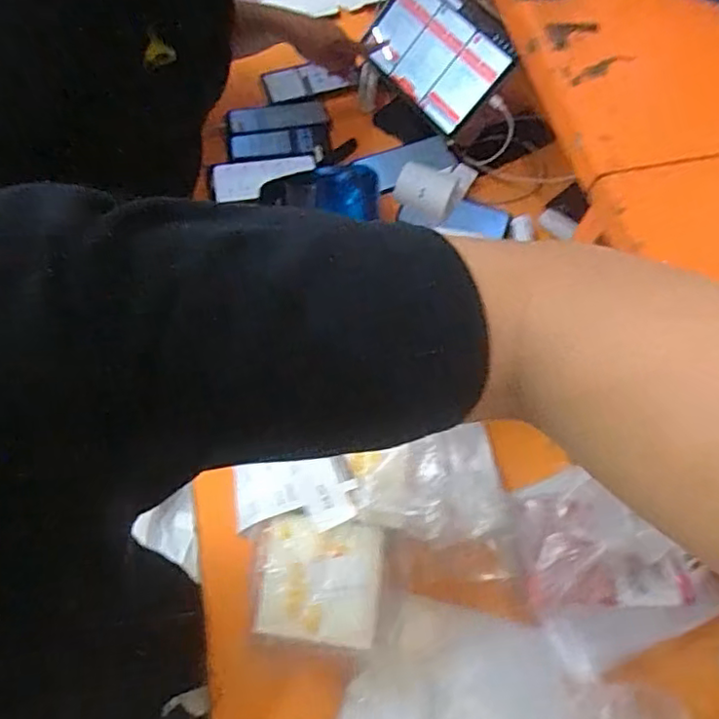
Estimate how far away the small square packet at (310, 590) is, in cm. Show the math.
Edge pixels: (308, 515), (308, 644)
Physical span ≈ 11.9 cm
Apparent span = 644 - 515 = 129 px
Focal length ≈ 600 px
Distance = focal length × physical span / apparent span = 600 × 11.9 / 129 = 55.3 cm
